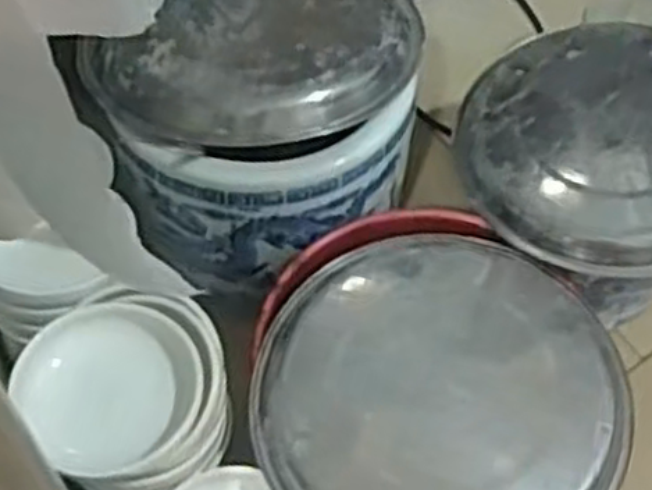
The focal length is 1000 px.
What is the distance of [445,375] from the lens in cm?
54.6

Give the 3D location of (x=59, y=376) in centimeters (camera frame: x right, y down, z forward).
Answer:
(-13.0, 6.4, 50.9)

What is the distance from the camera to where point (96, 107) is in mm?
591

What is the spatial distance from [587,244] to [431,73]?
26.5 centimetres

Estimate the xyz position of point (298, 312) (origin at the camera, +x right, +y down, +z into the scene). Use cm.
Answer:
(-1.5, 3.7, 56.5)

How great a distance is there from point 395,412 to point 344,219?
0.429ft

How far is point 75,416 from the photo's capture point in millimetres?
506

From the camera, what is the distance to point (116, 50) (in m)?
0.586

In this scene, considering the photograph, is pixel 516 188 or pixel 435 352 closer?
pixel 435 352

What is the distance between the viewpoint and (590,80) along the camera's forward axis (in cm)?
63.4

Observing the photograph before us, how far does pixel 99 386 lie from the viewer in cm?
51.3

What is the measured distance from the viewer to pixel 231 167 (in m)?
0.566

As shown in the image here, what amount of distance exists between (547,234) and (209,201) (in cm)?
20.5

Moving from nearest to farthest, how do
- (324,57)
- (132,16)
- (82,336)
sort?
(132,16), (82,336), (324,57)

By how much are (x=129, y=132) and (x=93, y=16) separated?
349mm

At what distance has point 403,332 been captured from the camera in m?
0.553

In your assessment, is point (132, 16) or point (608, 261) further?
point (608, 261)

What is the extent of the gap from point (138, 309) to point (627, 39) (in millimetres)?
367

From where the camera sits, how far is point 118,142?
1.929 ft

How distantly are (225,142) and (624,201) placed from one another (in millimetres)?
243

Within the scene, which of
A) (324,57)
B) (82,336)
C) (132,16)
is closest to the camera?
(132,16)

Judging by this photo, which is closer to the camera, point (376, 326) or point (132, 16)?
point (132, 16)

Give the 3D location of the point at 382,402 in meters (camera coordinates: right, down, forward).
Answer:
(0.031, 0.084, 0.536)
